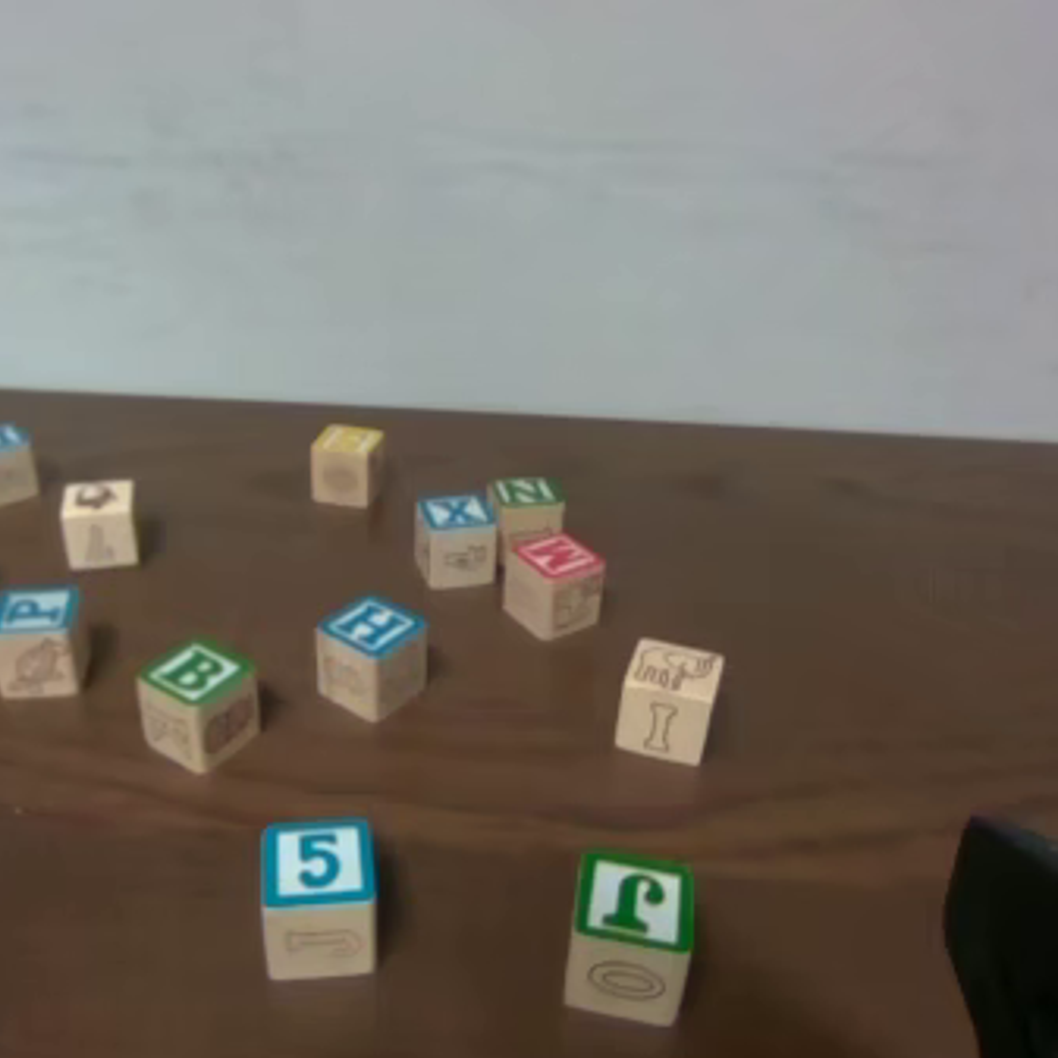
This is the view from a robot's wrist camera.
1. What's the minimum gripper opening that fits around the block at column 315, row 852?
About 1.2 inches.
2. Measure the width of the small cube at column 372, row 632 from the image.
About 1.5 inches.
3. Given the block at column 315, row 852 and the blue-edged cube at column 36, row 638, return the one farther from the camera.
The blue-edged cube.
